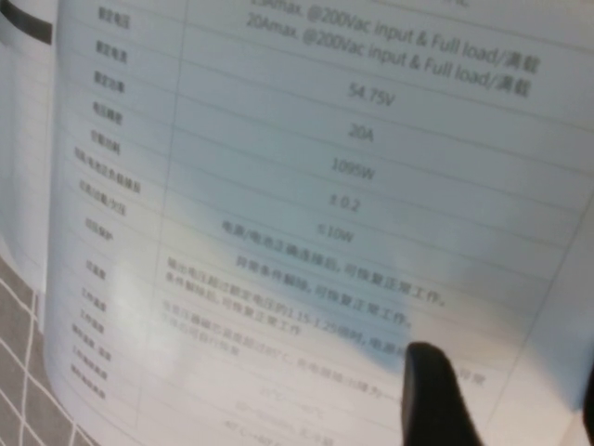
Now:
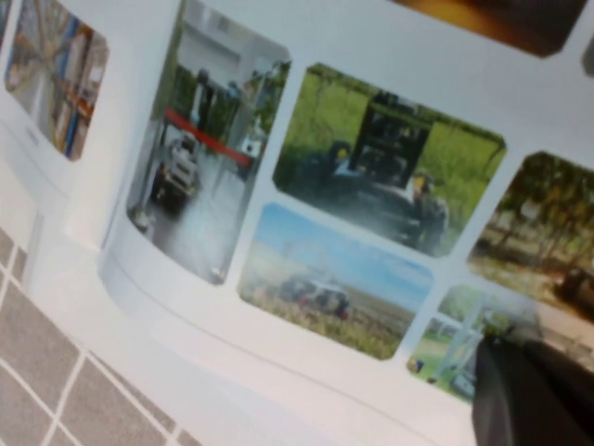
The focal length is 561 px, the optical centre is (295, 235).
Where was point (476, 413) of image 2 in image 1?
on the gripper
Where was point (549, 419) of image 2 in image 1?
on the gripper
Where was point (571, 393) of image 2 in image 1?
on the gripper
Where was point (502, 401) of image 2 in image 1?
on the gripper
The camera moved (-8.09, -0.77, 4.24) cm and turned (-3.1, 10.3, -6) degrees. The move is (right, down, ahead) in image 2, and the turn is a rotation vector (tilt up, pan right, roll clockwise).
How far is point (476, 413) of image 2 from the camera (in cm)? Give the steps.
Match in image 1: it moves with the camera, so can't triangulate
Depth ≈ 11.7 cm
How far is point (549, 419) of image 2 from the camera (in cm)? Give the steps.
Match in image 1: it moves with the camera, so can't triangulate
Depth ≈ 8.5 cm
